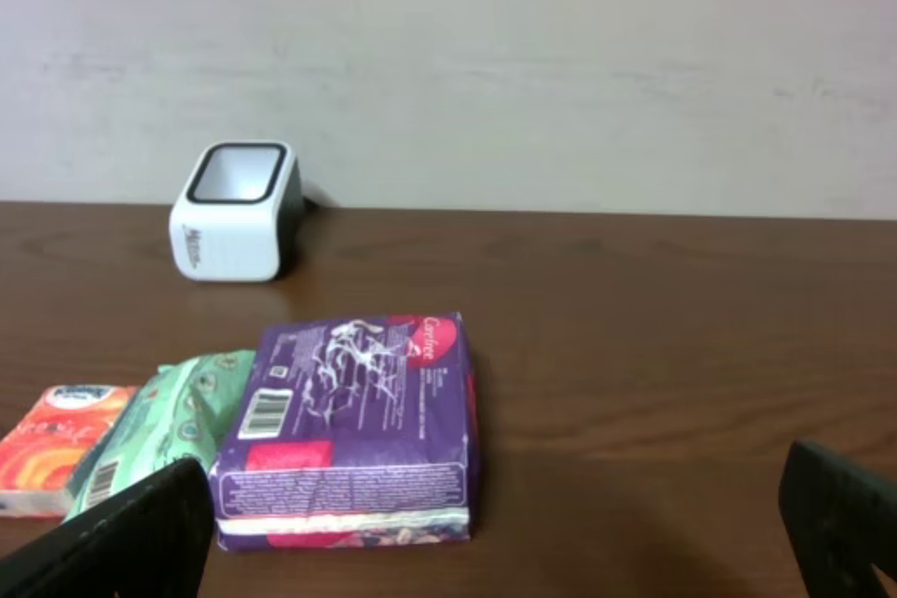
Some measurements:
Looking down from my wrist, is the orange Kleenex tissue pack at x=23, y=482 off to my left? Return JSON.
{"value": true}
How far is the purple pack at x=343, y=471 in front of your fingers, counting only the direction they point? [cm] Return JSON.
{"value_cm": 11.7}
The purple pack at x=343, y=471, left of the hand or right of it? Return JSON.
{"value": "left"}
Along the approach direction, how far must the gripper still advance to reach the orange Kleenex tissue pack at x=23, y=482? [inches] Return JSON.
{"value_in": 5.2}
